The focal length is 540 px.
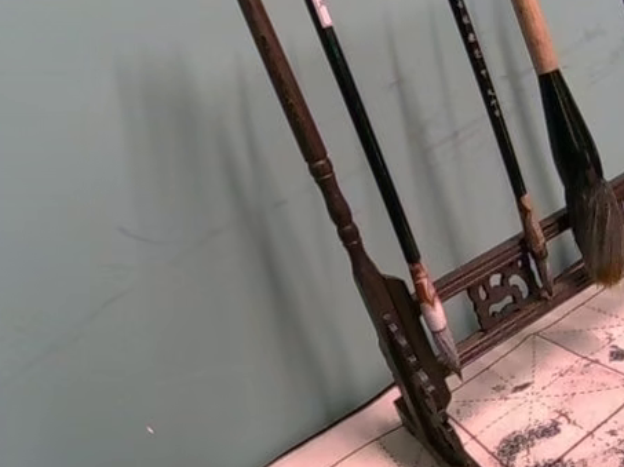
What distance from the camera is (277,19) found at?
1.175 feet

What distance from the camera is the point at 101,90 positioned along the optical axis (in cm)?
33.8

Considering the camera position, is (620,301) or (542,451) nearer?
(542,451)

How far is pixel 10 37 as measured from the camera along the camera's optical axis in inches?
12.53

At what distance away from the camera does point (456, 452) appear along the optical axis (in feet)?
0.942

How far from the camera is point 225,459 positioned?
40.6cm

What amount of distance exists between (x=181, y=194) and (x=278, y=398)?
0.544 feet

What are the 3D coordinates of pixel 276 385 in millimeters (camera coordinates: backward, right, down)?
(-409, -26, 110)

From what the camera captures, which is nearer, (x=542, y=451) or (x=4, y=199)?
(x=542, y=451)

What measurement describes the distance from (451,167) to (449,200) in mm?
26

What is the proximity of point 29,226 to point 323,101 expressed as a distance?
8.10 inches

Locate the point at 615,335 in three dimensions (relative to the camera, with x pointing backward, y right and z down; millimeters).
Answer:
(-332, 187, 63)

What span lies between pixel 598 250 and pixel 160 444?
0.316 meters

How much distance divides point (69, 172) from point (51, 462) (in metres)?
0.192

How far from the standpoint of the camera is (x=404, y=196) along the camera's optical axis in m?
0.408

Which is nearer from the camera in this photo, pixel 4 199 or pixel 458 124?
pixel 4 199

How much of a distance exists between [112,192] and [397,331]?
201mm

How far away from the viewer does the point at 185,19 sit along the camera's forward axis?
0.341 meters

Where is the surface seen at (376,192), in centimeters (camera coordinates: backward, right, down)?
(-40.4, 4.8, -3.1)

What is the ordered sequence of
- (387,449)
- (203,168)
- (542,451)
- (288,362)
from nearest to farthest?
(542,451) < (387,449) < (203,168) < (288,362)

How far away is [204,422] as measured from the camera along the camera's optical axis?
1.312ft

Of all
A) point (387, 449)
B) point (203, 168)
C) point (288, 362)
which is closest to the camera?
point (387, 449)

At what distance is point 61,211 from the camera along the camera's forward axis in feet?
1.134
